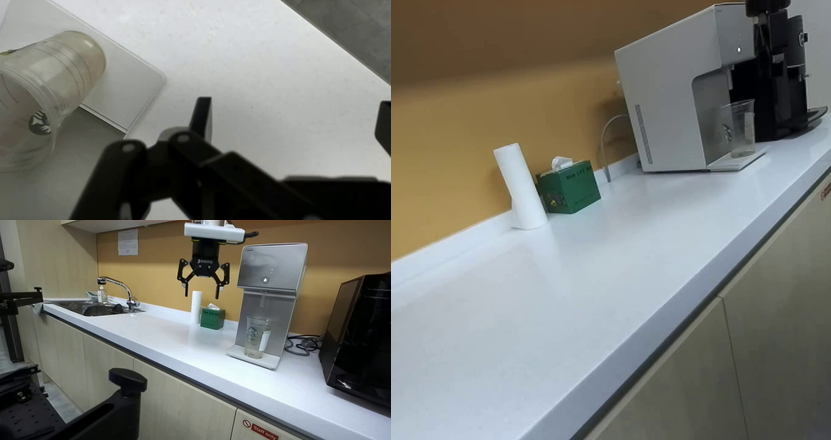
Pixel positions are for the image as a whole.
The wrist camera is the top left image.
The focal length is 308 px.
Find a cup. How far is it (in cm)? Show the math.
Location: (63, 70)
Edge pixels: (37, 42), (37, 165)
Size in the image = 165 - 42 = 123 px
Physical size ≈ 10.4 cm
Depth = focal length · physical size / size in the image = 308 · 10.4 / 123 = 26.0 cm
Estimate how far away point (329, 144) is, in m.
0.422
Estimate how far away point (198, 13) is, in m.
0.352
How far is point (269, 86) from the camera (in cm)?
38.7
